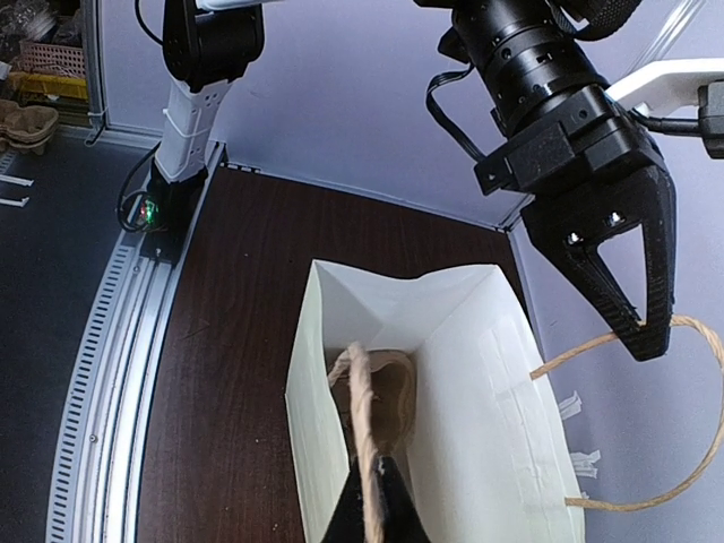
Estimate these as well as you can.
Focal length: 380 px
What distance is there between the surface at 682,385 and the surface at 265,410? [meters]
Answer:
My estimate is 0.644 m.
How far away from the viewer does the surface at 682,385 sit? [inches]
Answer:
17.4 in from the camera.
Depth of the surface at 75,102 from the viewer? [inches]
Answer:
Roughly 26.1 in from the viewpoint.
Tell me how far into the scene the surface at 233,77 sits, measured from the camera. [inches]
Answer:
The camera is 14.5 in from the surface at 233,77.
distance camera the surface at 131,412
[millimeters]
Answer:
Depth: 432 mm.
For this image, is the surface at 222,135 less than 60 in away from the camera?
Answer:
Yes.
